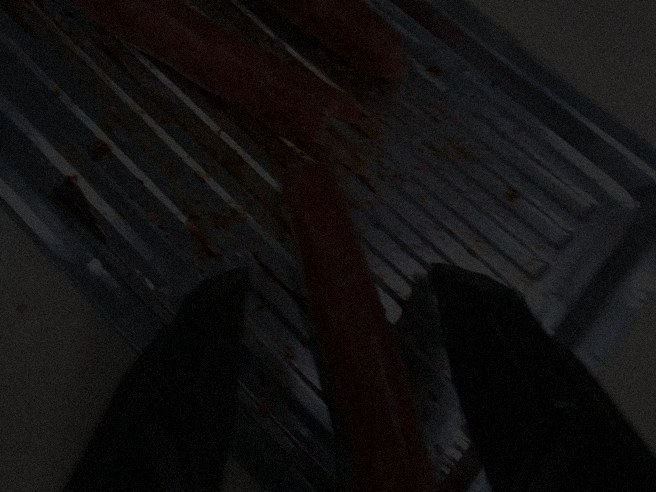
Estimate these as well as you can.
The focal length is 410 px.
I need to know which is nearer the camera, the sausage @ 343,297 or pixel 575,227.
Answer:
That's the sausage @ 343,297.
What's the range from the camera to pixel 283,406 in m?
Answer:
Somewhere near 0.100 m.
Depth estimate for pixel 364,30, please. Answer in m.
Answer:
Somewhere near 0.118 m.
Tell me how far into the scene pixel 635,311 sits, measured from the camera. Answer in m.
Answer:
Somewhere near 0.107 m.
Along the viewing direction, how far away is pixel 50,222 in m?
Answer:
The depth is 0.103 m.
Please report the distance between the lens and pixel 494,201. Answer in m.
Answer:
0.123 m.
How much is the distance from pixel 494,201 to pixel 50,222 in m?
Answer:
My estimate is 0.124 m.
